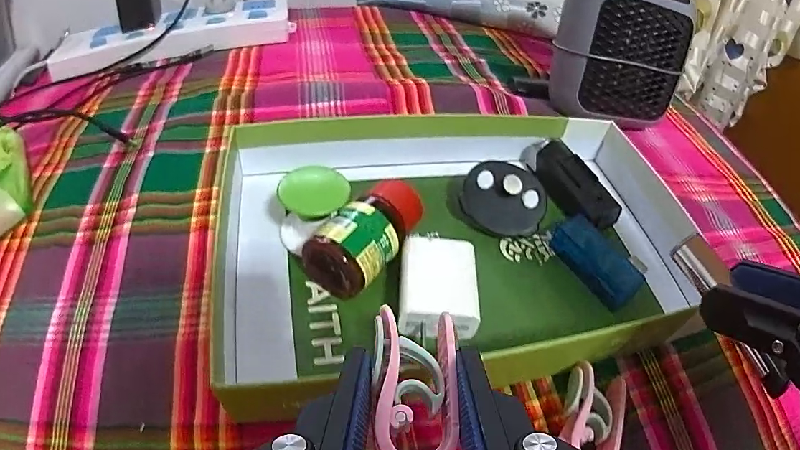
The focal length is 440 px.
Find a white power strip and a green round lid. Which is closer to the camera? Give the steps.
White power strip: at (255, 21), depth ≈ 35.0 cm
Green round lid: at (311, 190), depth ≈ 19.2 cm
Comparison: 19.2 < 35.0
Closer: green round lid
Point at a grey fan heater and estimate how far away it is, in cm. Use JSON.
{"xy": [622, 41], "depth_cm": 27.0}
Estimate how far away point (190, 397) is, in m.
0.15
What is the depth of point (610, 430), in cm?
15.0
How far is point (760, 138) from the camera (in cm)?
79.5
